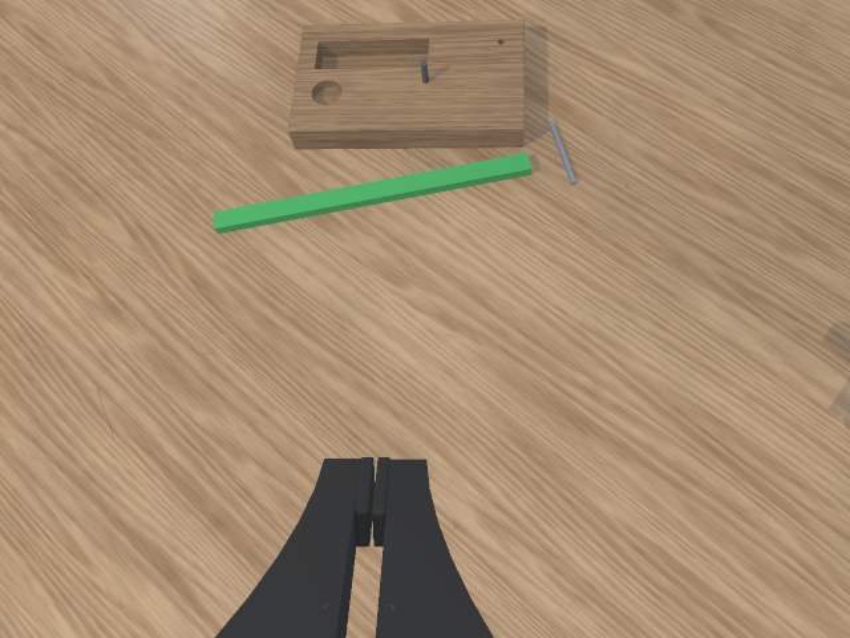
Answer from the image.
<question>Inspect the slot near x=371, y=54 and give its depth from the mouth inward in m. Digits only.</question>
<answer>0.013</answer>
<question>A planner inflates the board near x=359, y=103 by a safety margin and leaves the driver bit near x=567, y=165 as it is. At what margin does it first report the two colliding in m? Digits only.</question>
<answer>0.015</answer>
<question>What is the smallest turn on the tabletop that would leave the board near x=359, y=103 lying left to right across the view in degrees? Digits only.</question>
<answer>3</answer>
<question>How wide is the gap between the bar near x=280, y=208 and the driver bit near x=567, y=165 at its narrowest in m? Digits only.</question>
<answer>0.019</answer>
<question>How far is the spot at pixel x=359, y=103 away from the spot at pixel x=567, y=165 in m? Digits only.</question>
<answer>0.130</answer>
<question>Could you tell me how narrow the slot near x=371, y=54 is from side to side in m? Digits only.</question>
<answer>0.022</answer>
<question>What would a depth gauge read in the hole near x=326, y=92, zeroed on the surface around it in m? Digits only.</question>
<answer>0.007</answer>
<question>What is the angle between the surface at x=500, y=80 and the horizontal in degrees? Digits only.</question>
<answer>0</answer>
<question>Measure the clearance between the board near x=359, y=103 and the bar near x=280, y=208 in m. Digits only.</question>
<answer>0.008</answer>
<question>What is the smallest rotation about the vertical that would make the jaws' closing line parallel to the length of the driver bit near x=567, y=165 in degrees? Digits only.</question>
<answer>76</answer>
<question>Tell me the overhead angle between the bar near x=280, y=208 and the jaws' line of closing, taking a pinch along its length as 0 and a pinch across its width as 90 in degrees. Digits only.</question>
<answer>10</answer>
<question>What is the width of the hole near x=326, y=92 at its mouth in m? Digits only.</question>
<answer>0.019</answer>
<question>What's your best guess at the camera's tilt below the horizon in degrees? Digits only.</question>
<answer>68</answer>
